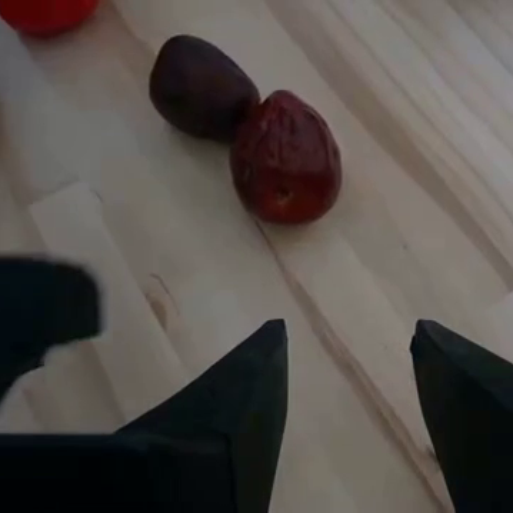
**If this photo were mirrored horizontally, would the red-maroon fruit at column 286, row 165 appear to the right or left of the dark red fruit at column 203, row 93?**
left

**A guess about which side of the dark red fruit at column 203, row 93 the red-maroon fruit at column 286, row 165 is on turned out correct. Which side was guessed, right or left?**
right

